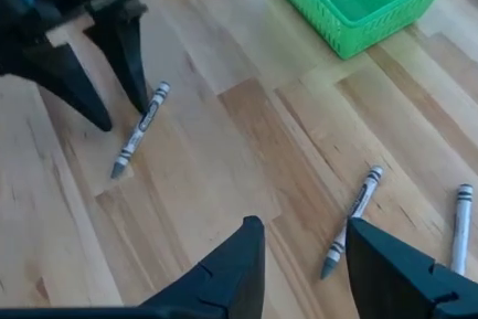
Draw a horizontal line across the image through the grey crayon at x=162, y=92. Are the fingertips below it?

Yes

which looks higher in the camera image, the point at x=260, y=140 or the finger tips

The point at x=260, y=140

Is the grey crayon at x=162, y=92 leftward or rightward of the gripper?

Left

